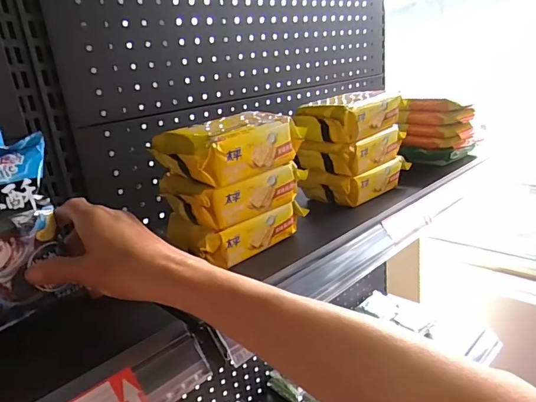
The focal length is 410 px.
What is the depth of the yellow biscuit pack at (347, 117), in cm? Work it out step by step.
Edge pixels: (296, 124), (402, 99)
Actual span: about 14.8 cm
Span in the image = sqrt((402 - 296)^2 + (124 - 99)^2) = 109 px
Depth = focal length * actual span / span in the image = 410 * 14.8 / 109 = 55.7 cm
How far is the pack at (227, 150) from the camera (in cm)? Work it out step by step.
Edge pixels: (162, 166), (304, 130)
Actual span: about 15.6 cm
Span in the image = sqrt((304 - 162)^2 + (166 - 130)^2) = 146 px
Depth = focal length * actual span / span in the image = 410 * 15.6 / 146 = 43.8 cm
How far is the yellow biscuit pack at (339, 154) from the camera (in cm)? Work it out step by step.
Edge pixels: (295, 160), (401, 141)
Actual span: about 15.5 cm
Span in the image = sqrt((401 - 295)^2 + (160 - 141)^2) = 108 px
Depth = focal length * actual span / span in the image = 410 * 15.5 / 108 = 58.8 cm
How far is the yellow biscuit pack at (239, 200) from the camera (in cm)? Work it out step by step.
Edge pixels: (159, 185), (302, 173)
Actual span: about 16.1 cm
Span in the image = sqrt((302 - 159)^2 + (185 - 173)^2) = 144 px
Depth = focal length * actual span / span in the image = 410 * 16.1 / 144 = 45.8 cm
